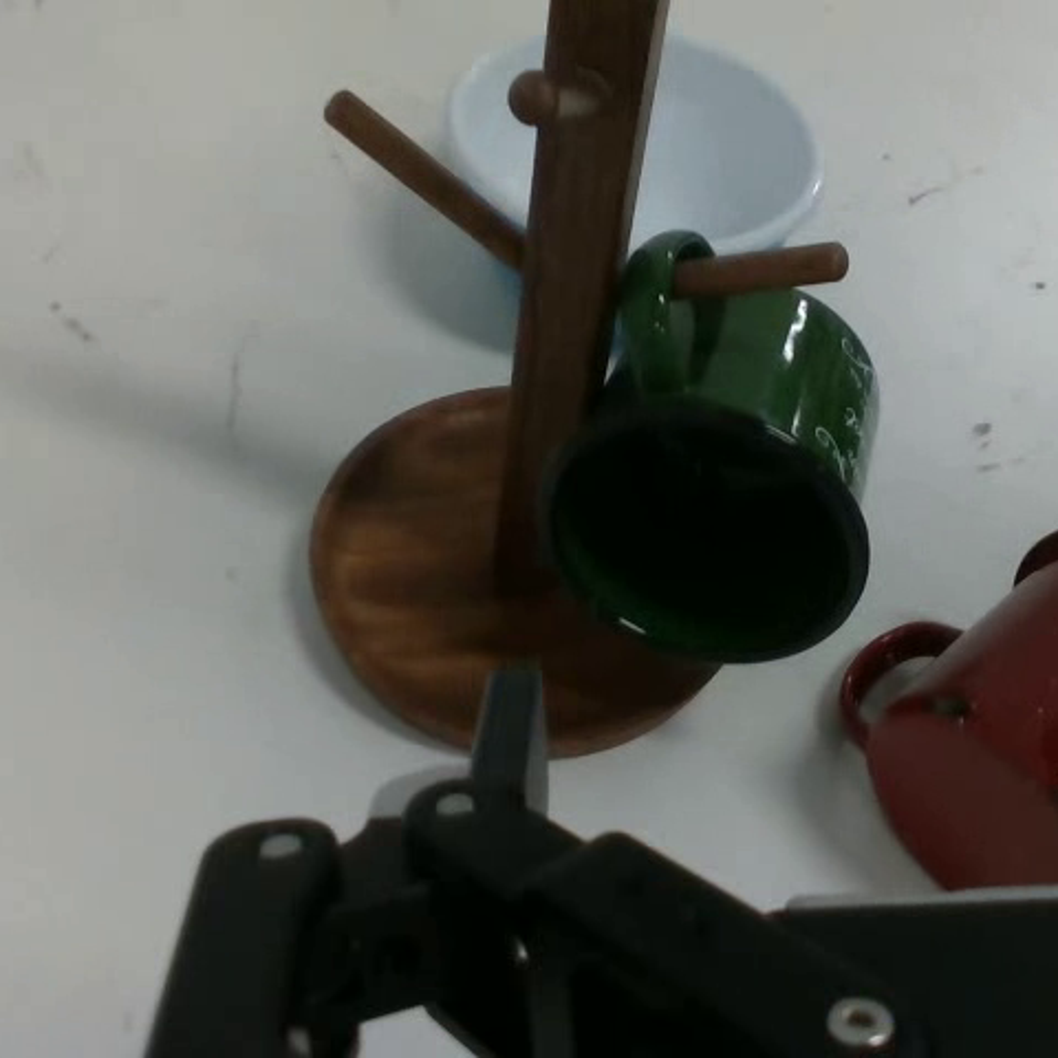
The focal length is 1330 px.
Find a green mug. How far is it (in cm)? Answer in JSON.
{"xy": [704, 519], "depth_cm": 41.5}
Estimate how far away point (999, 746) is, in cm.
34.7
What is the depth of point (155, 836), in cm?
36.7
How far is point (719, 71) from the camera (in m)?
0.549
